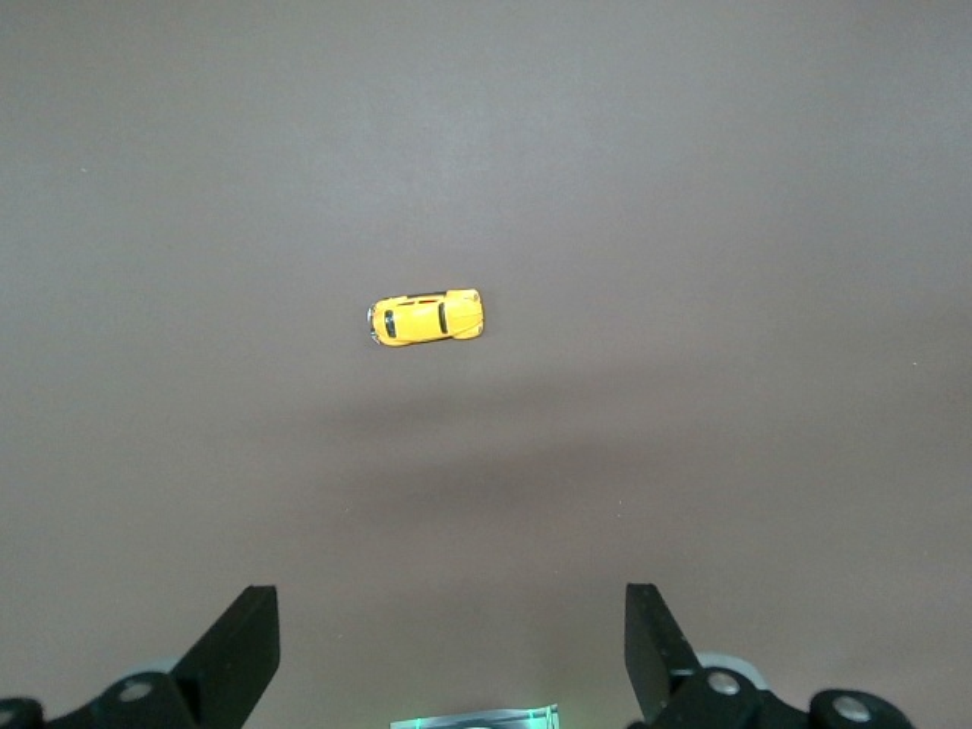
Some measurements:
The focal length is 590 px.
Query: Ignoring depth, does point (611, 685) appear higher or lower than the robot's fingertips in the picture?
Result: lower
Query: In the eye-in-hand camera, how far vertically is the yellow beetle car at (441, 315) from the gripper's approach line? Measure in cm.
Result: up by 8.0 centimeters
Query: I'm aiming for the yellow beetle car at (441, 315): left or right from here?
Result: left
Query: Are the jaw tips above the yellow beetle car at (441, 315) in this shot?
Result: no
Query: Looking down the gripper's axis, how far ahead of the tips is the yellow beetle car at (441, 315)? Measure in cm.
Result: about 40.2 centimeters
